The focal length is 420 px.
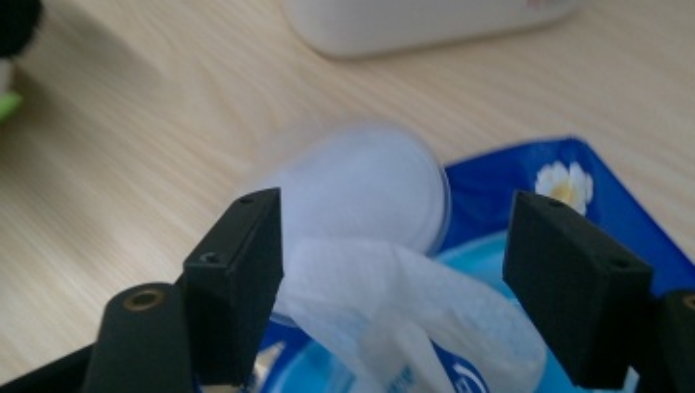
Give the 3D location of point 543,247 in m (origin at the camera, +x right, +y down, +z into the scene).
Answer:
(0.040, 0.010, 0.085)

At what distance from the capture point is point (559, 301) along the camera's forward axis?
0.260 feet

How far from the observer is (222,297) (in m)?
0.068

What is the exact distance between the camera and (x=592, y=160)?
0.146 m

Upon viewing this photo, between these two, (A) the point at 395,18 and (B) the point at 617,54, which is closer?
(A) the point at 395,18

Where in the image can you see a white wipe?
[399, 284]

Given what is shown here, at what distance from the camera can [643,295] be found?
0.218 feet

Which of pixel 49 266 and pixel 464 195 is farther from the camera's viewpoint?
pixel 49 266

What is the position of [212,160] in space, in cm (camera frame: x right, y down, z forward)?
(-6.7, -1.8, 20.9)

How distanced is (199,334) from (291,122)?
15.8 centimetres

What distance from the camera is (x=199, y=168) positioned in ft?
0.683

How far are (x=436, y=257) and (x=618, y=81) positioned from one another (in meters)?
0.159

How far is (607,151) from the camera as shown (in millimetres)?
206

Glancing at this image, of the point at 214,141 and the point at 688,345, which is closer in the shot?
the point at 688,345

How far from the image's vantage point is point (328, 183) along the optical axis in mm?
158

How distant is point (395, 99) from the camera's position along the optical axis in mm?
218

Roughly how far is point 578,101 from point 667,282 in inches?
4.61
